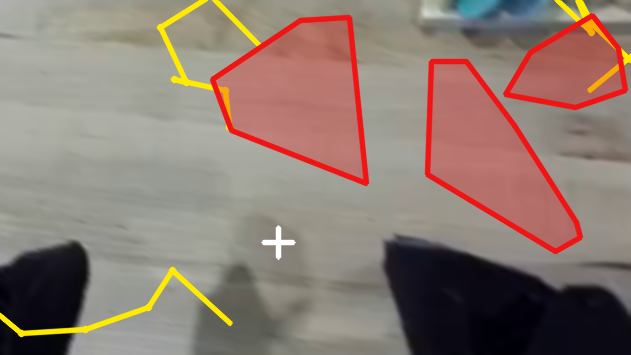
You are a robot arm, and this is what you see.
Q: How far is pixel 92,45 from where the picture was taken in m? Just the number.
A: 0.407
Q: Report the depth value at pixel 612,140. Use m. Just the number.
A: 0.396
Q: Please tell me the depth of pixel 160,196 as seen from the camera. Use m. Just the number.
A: 0.389
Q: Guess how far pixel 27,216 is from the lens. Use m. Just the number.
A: 0.386
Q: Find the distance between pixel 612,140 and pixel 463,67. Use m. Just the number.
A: 0.092
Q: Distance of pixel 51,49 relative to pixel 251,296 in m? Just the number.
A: 0.204
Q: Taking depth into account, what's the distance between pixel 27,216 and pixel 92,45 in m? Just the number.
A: 0.115
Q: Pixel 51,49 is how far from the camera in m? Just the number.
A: 0.407
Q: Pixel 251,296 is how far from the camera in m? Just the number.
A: 0.378
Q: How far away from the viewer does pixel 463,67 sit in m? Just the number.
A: 0.404
